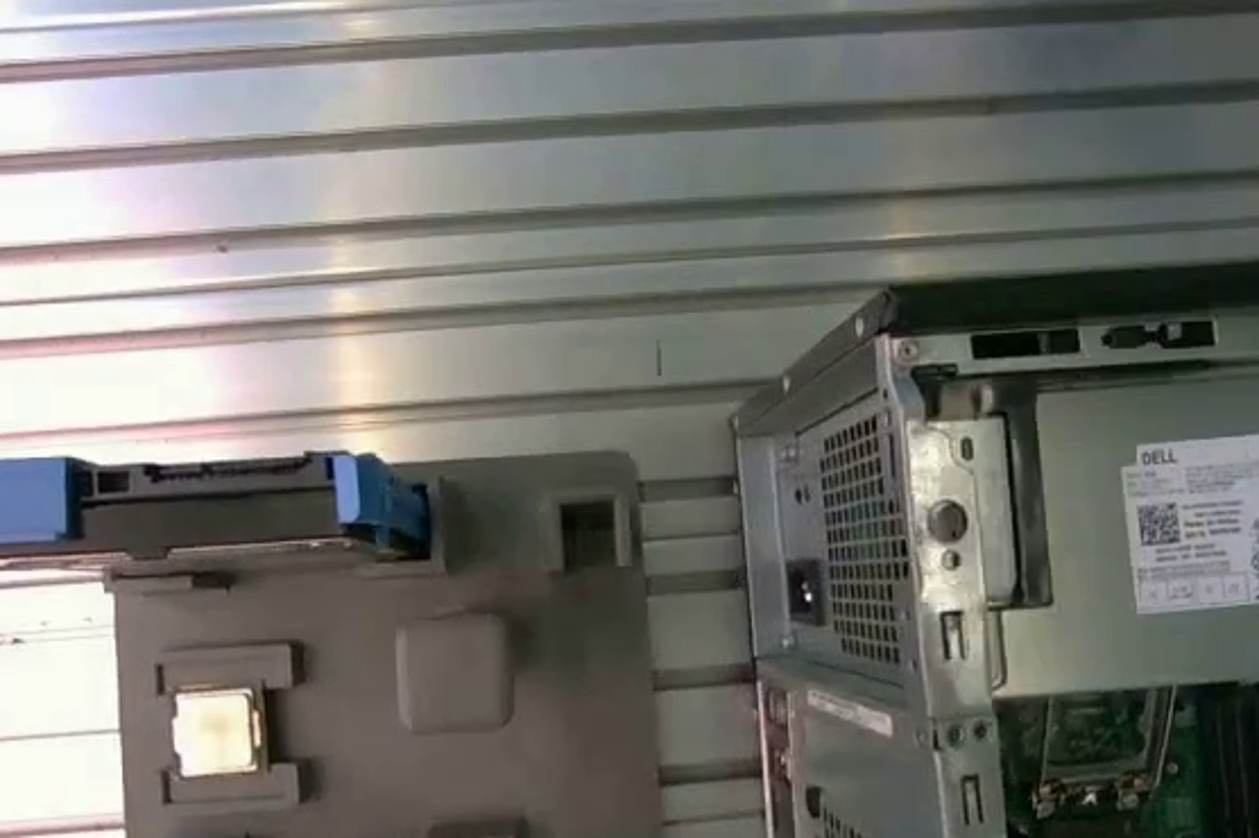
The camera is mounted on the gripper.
> Ignore everything else; how wide is the processor chip at (218, 732) in inches?
1.4 inches
> distance camera the processor chip at (218, 732)
[inches]
13.9 inches
